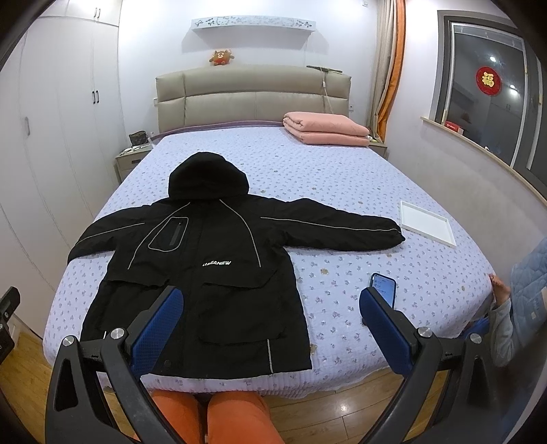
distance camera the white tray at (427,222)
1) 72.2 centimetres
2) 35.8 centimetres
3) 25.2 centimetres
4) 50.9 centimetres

1

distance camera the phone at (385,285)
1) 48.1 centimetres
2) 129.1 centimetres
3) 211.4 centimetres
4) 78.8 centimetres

1

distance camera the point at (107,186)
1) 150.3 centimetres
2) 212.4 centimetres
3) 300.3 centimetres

1

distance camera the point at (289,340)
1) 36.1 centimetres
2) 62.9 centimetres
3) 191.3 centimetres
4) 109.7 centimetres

1

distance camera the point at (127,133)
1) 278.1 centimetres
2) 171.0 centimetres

2

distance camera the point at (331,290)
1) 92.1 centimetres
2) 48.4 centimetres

2

